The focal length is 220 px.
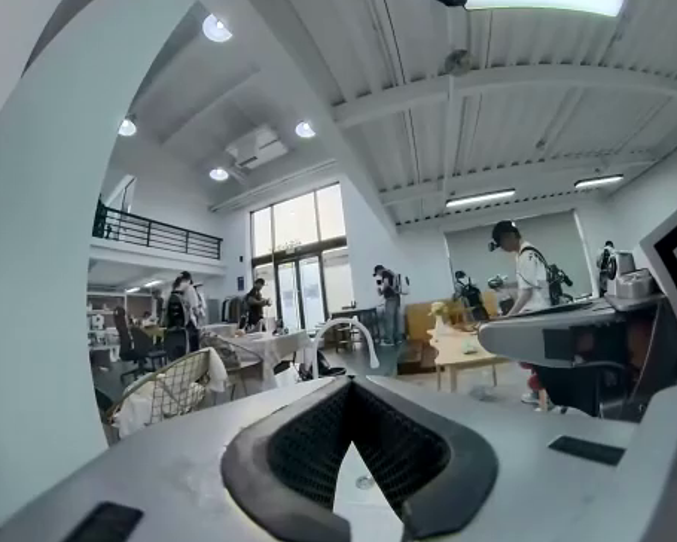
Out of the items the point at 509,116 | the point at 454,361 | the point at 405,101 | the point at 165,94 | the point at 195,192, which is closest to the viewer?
the point at 454,361

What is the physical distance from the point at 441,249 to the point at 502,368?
2.867m

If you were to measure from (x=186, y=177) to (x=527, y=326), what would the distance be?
24.556ft

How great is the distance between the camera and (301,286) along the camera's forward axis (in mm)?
6112

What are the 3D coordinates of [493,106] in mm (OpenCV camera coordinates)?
(1528, -1642, 1645)

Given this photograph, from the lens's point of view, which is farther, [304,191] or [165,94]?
[304,191]

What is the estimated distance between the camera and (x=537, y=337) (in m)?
0.113

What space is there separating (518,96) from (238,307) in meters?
6.857

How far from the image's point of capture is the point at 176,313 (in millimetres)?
2498

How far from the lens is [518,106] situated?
1.580m

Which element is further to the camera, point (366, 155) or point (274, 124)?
point (274, 124)

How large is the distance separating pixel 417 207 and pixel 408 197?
1000 mm

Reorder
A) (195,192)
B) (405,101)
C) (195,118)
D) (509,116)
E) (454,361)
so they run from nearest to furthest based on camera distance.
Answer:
(454,361) → (405,101) → (509,116) → (195,118) → (195,192)

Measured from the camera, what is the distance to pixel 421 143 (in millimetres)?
2288

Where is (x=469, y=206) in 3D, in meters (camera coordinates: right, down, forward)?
(2.794, -1.386, 4.275)

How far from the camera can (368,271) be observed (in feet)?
16.865

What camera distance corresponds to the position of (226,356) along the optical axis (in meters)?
1.492

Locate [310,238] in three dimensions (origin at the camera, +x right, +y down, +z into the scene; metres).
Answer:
(-0.781, -0.882, 6.131)

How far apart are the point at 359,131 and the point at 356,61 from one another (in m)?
0.787

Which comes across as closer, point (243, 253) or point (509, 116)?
point (509, 116)

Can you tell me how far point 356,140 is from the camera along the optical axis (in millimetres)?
2129

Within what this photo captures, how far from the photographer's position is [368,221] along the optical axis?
5293 millimetres
